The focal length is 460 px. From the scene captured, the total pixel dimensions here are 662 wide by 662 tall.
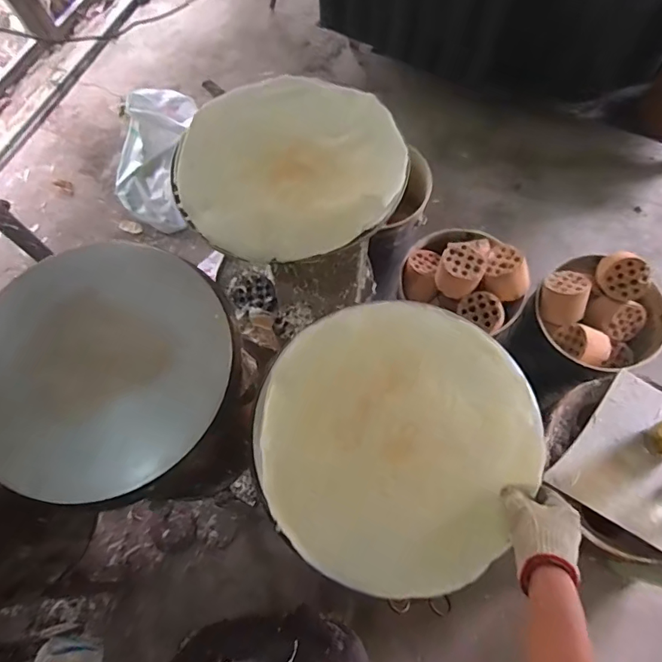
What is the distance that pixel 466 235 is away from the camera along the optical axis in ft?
3.975

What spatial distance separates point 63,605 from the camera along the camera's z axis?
49.96 inches

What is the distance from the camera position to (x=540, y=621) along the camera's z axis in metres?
0.425

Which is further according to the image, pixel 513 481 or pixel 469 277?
pixel 469 277

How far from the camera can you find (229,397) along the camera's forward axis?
669 mm

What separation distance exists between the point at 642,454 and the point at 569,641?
2.138 ft

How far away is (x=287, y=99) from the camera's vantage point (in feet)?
2.821

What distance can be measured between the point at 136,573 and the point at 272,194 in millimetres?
1198

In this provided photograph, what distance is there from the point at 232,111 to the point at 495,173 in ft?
3.924

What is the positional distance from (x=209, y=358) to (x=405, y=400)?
0.955ft

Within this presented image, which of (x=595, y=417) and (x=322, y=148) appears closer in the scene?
(x=322, y=148)

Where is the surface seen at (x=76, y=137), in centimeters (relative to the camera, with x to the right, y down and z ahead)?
(-102.5, -77.3, 192.0)

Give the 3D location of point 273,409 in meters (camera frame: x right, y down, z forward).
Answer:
(-0.078, 0.108, 0.621)

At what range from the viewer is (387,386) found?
637mm

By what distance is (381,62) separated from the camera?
2.001 metres

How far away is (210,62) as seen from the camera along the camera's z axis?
2.050m

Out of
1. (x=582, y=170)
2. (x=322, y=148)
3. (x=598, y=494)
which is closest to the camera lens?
(x=322, y=148)

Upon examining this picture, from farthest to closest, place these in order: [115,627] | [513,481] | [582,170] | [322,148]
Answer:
[582,170] > [115,627] > [322,148] > [513,481]

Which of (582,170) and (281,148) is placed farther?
(582,170)

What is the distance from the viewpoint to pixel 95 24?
7.400 ft

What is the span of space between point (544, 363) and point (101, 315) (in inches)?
42.86

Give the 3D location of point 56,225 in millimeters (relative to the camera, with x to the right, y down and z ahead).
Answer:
(-1054, -401, 1809)

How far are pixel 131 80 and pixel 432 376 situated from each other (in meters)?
2.150
